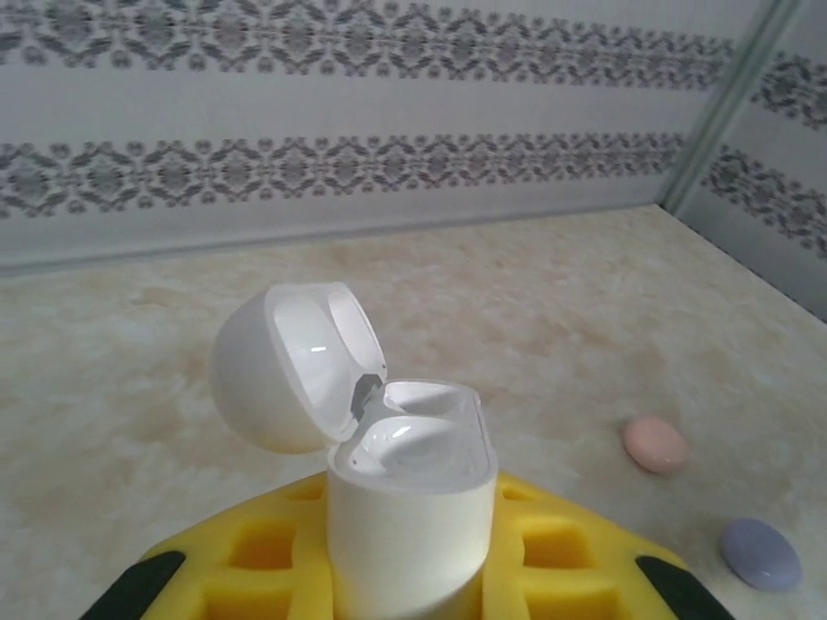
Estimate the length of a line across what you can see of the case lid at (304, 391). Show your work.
Physical size: about 2.3 cm
Opposite edges: (264, 292), (326, 446)
Size in the image = sqrt((326 - 264)^2 + (446 - 292)^2) = 166 px
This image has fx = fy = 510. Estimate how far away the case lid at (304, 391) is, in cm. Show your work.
Distance = focal length * physical size / size in the image = 510 * 2.3 / 166 = 7.1 cm
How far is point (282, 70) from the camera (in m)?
0.477
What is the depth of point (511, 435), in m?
0.415
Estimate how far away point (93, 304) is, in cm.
44.5
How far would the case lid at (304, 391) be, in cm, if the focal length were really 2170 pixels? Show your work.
Distance = focal length * physical size / size in the image = 2170 * 2.3 / 166 = 30.1 cm
